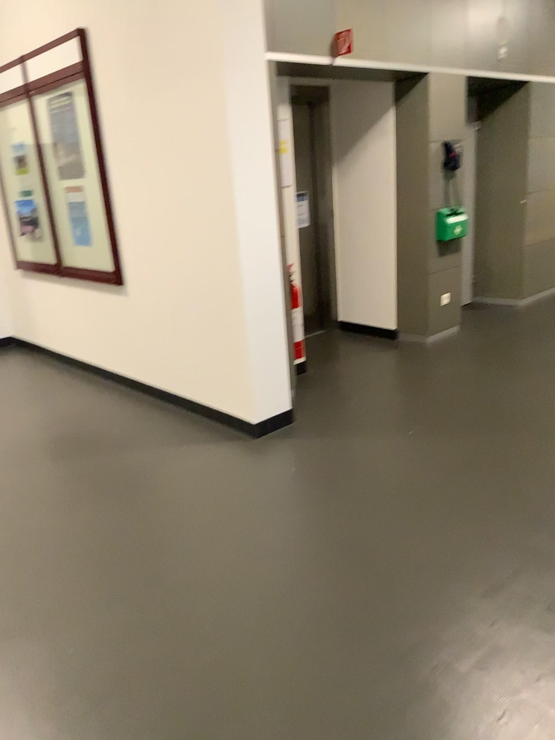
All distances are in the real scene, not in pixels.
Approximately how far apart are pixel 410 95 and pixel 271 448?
2978 millimetres

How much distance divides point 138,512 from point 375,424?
1528 mm

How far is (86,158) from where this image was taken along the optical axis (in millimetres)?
4094

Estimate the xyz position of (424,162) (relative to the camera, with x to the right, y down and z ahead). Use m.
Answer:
(1.18, -1.59, 4.88)

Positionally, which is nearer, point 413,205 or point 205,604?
point 205,604

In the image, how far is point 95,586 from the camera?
7.82ft

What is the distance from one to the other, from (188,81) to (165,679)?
2.75 m

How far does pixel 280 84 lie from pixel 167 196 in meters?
1.48

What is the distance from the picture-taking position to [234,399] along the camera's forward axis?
3559mm

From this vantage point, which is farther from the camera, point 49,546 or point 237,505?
point 237,505

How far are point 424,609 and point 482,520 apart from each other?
66 centimetres

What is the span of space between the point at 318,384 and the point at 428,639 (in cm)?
259

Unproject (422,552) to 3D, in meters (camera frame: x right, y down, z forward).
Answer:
(0.58, 0.75, 2.44)

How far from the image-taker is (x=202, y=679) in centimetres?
189

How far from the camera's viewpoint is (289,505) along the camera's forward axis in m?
2.87

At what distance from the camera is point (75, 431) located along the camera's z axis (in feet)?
12.9

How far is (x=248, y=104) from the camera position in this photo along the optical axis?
10.4 feet

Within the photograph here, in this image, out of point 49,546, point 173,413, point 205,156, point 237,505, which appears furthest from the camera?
point 173,413

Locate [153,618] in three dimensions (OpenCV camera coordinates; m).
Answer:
(-0.44, 0.91, 2.18)

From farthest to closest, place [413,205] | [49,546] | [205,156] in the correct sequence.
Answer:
[413,205] > [205,156] > [49,546]

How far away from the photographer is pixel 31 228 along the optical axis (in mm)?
4938

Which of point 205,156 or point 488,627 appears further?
point 205,156

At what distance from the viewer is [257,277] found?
3430 millimetres
